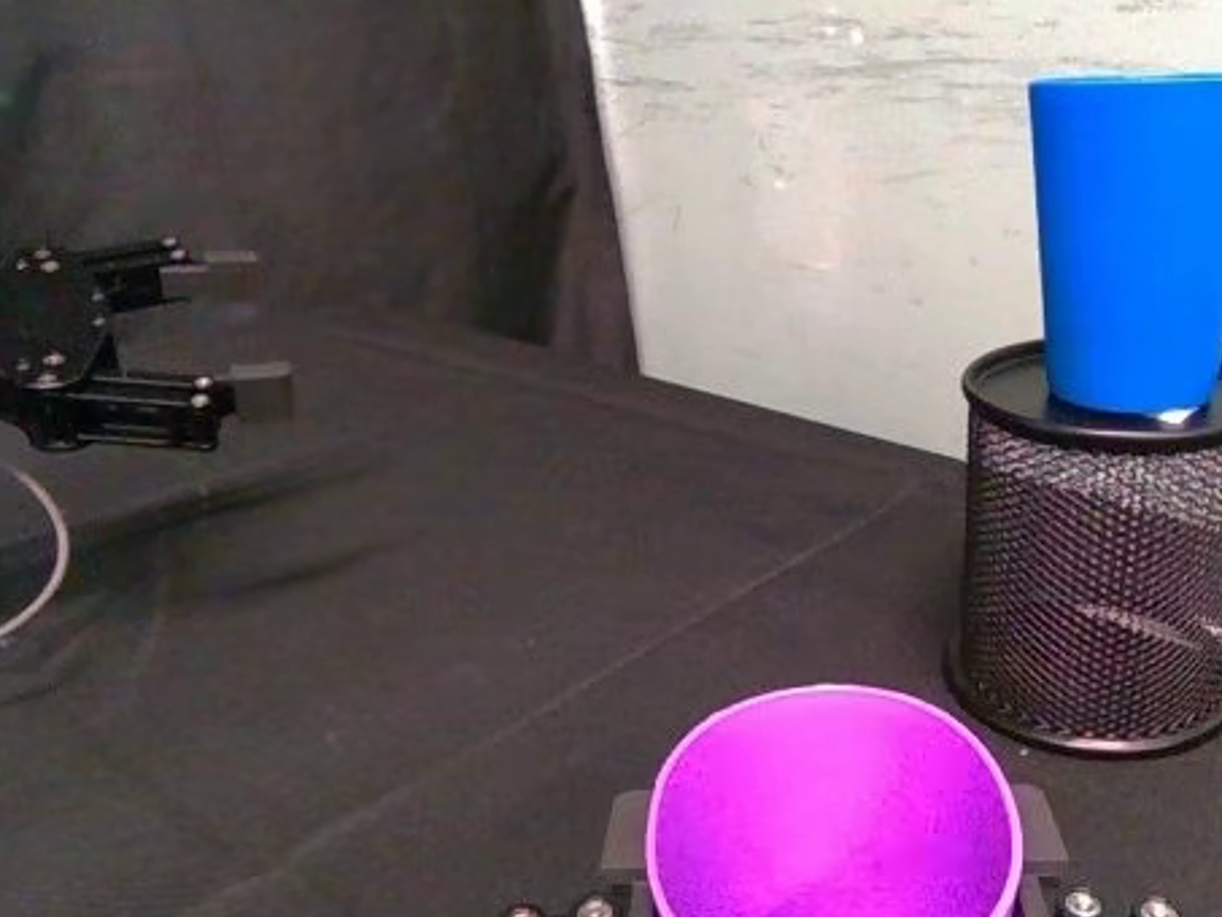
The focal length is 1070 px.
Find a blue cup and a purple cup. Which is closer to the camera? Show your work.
Blue cup: at (1150, 163), depth ≈ 24.6 cm
Purple cup: at (834, 837), depth ≈ 17.2 cm
Depths: 17.2 < 24.6
Closer: purple cup
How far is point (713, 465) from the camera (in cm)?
51.5
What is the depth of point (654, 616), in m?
0.384
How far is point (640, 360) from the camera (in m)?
1.102
